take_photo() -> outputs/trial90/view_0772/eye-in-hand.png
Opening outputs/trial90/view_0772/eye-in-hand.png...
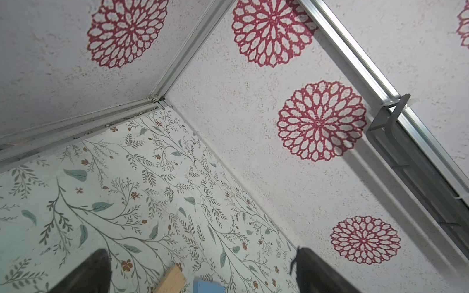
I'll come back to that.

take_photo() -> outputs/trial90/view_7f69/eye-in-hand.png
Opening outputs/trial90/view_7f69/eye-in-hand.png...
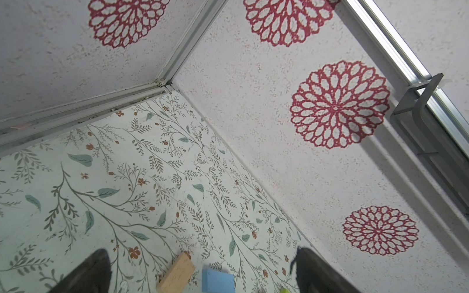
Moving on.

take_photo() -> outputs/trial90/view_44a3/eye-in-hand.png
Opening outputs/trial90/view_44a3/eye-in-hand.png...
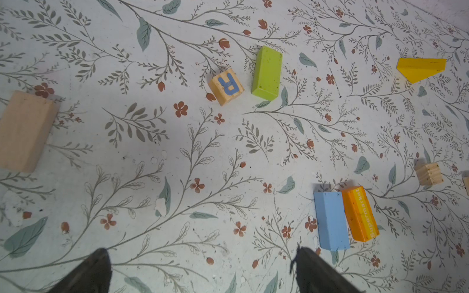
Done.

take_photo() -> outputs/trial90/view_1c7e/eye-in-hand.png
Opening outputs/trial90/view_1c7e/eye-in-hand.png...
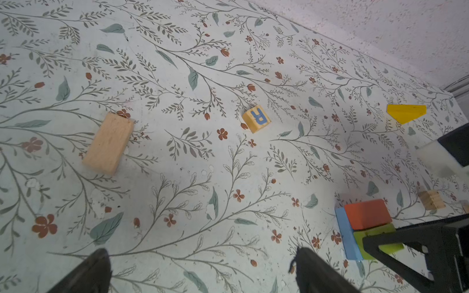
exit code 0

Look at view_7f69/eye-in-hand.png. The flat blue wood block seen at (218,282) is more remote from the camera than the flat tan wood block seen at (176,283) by 2.1 in.
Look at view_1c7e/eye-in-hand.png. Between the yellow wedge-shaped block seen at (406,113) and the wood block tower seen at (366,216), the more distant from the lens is the yellow wedge-shaped block.
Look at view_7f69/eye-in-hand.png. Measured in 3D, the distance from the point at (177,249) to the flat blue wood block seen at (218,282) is 3.3 in.
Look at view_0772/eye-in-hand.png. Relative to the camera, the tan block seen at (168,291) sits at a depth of 10.9 in.
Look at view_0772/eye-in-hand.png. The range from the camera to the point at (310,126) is 22.9 in.
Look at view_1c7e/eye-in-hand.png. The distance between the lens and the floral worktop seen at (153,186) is 8.0 in.
